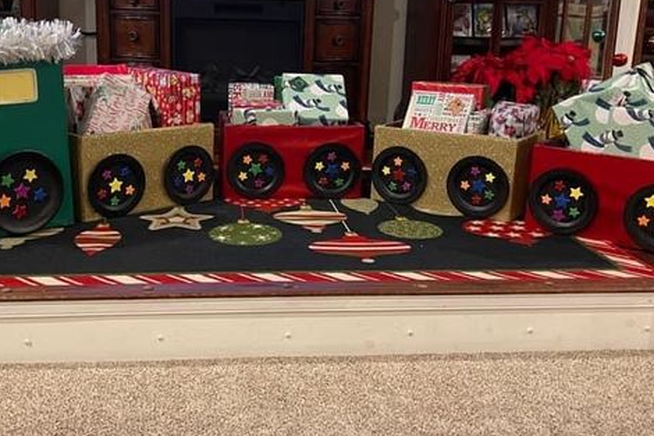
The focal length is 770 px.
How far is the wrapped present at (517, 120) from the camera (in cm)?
198.6
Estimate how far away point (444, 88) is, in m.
2.092
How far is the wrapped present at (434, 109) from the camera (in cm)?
206.8
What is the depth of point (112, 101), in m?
1.979
